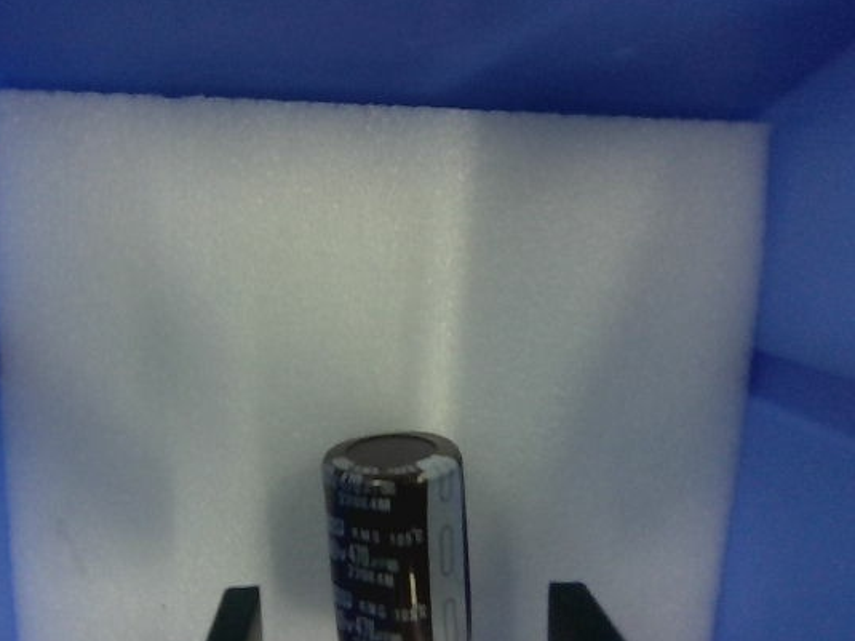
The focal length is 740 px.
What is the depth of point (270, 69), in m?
0.16
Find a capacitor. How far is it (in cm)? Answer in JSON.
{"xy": [395, 485], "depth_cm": 15.5}
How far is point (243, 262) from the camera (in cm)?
17.7
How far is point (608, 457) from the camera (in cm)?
19.3
